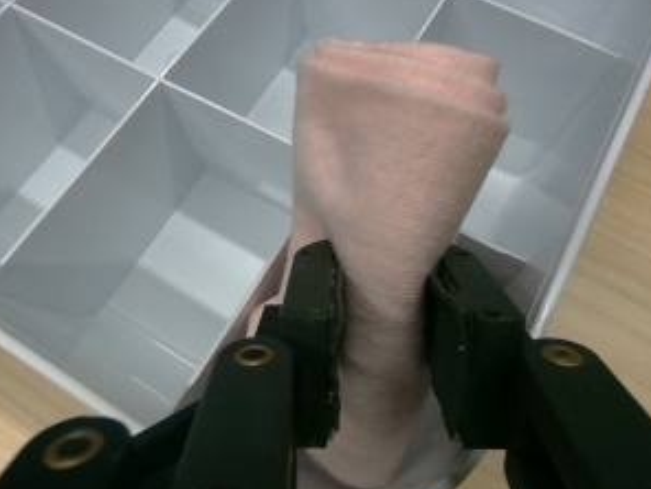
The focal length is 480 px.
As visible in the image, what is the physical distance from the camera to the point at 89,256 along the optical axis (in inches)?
6.16

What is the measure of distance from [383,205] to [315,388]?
3.3 cm

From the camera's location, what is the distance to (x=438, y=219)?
3.27 inches

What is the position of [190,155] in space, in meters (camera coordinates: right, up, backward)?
(-0.050, 0.033, -0.180)

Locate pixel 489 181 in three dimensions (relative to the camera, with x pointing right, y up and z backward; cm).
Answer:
(6.8, 2.6, -19.7)

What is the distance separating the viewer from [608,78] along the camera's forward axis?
147mm

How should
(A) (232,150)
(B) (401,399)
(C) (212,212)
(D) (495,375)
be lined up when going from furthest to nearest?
1. (C) (212,212)
2. (A) (232,150)
3. (B) (401,399)
4. (D) (495,375)

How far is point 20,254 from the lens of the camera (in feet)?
0.43

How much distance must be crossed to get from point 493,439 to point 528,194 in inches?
4.97

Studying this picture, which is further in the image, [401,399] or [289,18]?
[289,18]

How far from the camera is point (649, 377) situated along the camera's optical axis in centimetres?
16.6

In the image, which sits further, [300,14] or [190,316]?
[300,14]

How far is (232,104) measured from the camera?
0.19 metres

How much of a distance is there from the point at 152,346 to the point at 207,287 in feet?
0.09

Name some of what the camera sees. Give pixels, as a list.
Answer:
- rolled pink cloth [399,166]
- white divided tray [572,148]

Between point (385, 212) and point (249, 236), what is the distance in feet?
0.36

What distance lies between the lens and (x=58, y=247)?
0.465 ft

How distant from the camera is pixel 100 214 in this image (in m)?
0.15
